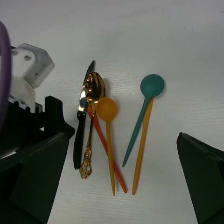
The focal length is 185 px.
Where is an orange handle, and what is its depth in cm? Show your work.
Pixel: (142, 149)
Opposite edges: (132, 194), (150, 99)
Size in the image = √((150 - 132)² + (194 - 99)²) = 97 px
Actual size ≈ 17.1 cm
Depth = focal length · actual size / size in the image = 185 · 17.1 / 97 = 32.6 cm
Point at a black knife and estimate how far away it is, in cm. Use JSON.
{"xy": [81, 121], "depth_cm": 36.1}
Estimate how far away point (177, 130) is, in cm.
31.2
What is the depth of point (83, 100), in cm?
36.4
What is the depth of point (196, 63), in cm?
31.0
